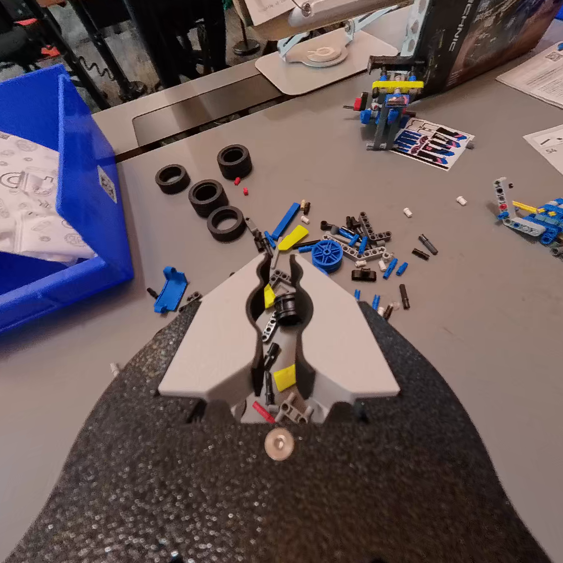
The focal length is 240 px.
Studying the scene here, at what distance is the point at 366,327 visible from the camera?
8.4cm

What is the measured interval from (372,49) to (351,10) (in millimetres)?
171

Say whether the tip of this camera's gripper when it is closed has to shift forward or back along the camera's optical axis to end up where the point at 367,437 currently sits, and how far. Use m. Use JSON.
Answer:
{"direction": "back", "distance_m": 0.102}

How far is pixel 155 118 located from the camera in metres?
0.408

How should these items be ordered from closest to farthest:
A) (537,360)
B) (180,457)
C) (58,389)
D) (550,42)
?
(180,457) < (537,360) < (58,389) < (550,42)

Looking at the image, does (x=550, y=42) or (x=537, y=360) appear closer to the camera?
(x=537, y=360)

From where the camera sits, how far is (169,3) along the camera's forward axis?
1105 mm

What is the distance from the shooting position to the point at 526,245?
23.0cm

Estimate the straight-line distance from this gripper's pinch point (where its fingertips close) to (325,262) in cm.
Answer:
8.8

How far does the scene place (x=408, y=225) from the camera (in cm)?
25.5

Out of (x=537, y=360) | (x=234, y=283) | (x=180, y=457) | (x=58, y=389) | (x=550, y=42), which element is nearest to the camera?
(x=180, y=457)

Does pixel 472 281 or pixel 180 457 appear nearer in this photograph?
pixel 180 457

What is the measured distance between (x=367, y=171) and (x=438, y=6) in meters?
0.177

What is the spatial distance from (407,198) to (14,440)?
44.2 centimetres

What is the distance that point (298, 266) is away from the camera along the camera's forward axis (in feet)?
0.397

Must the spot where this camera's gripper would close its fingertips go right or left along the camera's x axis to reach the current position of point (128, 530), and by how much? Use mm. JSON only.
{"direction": "left", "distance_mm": 25}

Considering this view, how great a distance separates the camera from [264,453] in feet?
0.159

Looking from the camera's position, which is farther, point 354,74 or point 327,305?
point 354,74

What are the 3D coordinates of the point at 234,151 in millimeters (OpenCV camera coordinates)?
(-63, -173, 316)

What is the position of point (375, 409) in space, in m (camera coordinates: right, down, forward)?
(0.024, 0.033, 0.060)

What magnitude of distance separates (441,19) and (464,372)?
0.382m

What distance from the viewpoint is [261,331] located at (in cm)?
22.0

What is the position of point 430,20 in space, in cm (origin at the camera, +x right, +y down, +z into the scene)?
(16.8, -29.5, 26.7)

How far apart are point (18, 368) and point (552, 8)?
0.786 m

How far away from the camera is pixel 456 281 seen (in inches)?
8.70

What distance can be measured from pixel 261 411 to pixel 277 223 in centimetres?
19.3

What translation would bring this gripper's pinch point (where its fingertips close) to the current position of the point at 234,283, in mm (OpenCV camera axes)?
(-21, 16, -46)
